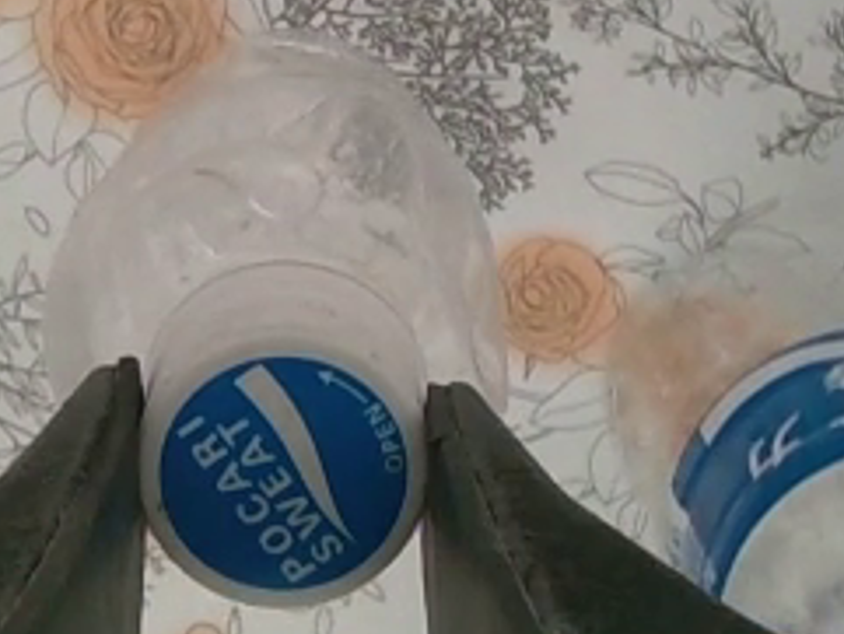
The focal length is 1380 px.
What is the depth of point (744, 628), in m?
0.075
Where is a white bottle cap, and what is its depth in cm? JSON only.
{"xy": [281, 467], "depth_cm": 12.8}
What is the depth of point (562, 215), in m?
0.294
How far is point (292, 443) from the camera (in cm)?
12.9
